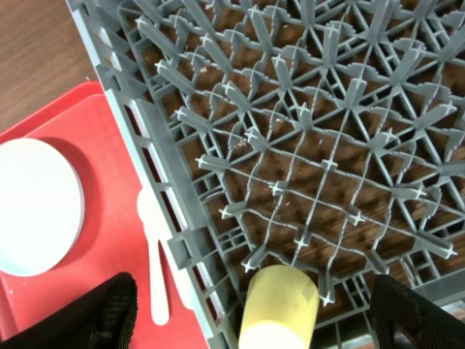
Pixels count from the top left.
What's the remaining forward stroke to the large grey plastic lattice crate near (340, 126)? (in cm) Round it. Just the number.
27

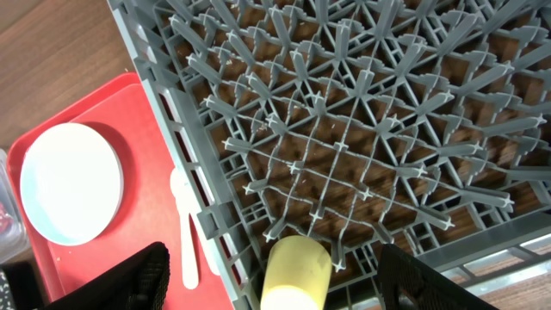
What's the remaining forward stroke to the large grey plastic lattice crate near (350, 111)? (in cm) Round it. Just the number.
27

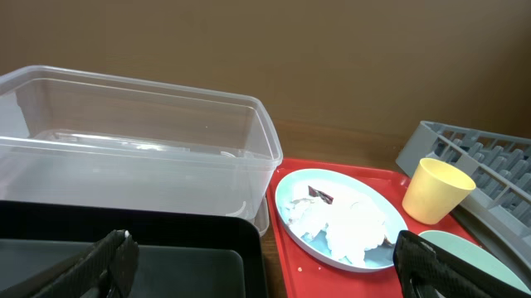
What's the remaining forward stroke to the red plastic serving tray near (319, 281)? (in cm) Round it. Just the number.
13

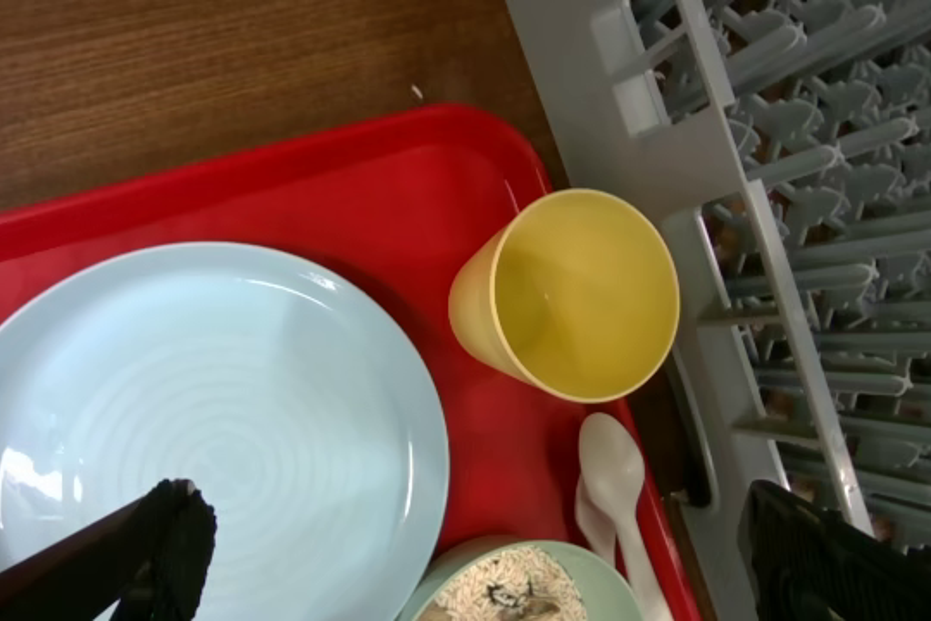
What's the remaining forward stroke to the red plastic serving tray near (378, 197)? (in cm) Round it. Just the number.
19

